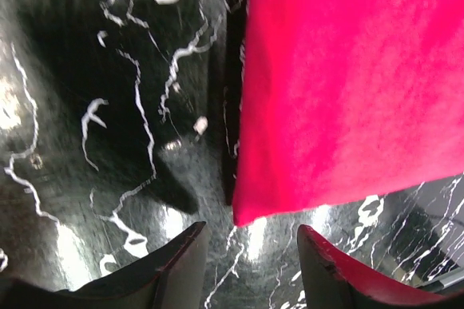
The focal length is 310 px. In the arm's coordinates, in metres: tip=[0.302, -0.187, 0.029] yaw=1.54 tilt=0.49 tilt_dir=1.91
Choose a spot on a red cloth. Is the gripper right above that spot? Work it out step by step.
Red cloth: pixel (380, 97)
Going straight down, the gripper lands at: (245, 221)
Offset right in the image ≈ 0.062 m
Offset up in the image ≈ 0.057 m
Image right, in the arm's axes = (cos(yaw), sin(yaw)) = (cos(1.54), sin(1.54)) = (0.031, 1.000)
Image up, in the arm's axes = (-sin(yaw), cos(yaw)) = (-1.000, 0.031)
Move = offset right × image right + offset up × image up = 0.062 × (0.031, 1.000) + 0.057 × (-1.000, 0.031) = (-0.055, 0.064) m
Target = tip + move = (0.302, -0.187) + (-0.055, 0.064) = (0.247, -0.123) m
Length of the move = √((-0.055)² + 0.064²) = 0.084 m
Lined up (within 0.02 m)? 0.084 ≥ 0.02, so no
